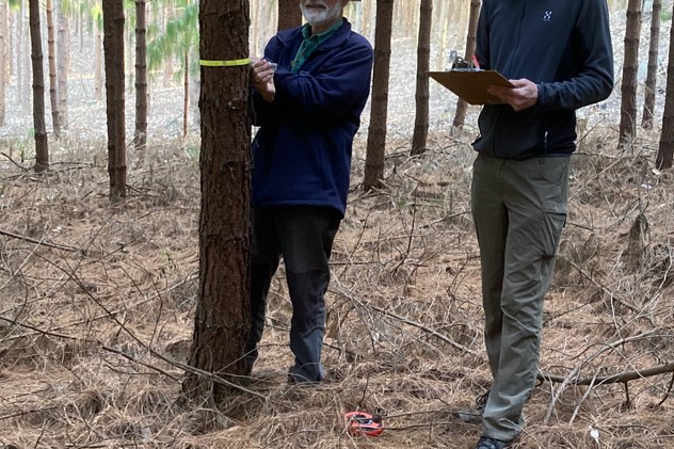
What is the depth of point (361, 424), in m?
2.510
